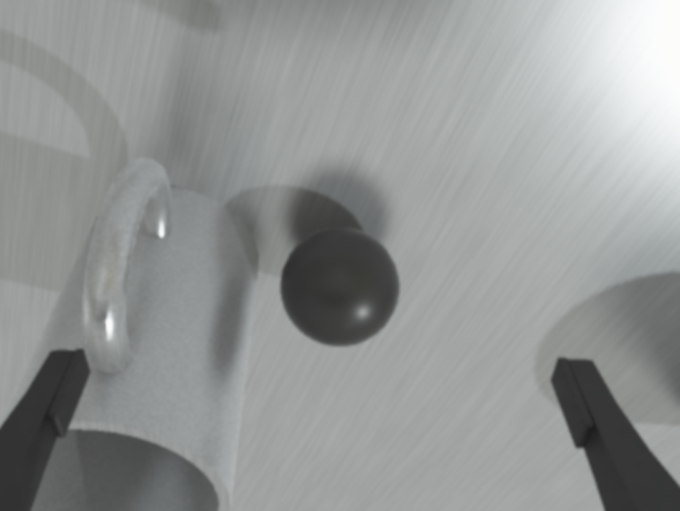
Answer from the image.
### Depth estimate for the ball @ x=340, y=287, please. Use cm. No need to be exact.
21 centimeters

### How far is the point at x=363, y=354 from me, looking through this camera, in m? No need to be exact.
0.28 meters

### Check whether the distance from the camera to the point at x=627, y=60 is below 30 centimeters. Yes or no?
yes

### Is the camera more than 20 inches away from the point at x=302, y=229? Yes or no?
no

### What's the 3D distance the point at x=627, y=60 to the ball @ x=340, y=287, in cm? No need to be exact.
11 centimeters

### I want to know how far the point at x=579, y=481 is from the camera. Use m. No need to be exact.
0.35 meters

